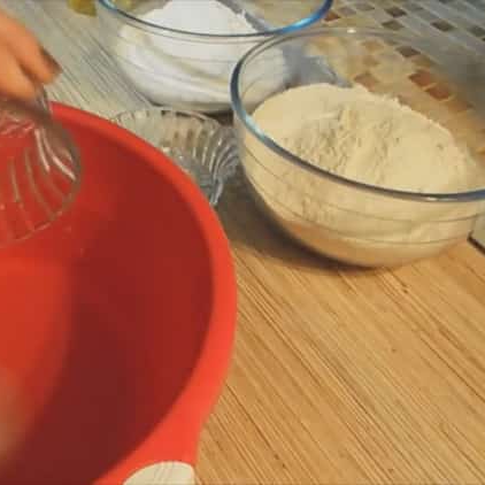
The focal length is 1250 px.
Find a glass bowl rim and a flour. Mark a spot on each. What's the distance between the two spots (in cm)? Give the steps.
Glass bowl rim: at (199, 117), depth ≈ 90.0 cm
Flour: at (364, 160), depth ≈ 81.0 cm
Offset in the image plane ≈ 10.7 cm
Depth offset = 90.0 - 81.0 = 9.0 cm
Total distance = √(offset in the image plane² + depth offset²) = √(10.7² + 9.0²) = 14.0 cm
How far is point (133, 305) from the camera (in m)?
0.808
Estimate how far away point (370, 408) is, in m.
0.756
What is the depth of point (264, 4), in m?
1.010
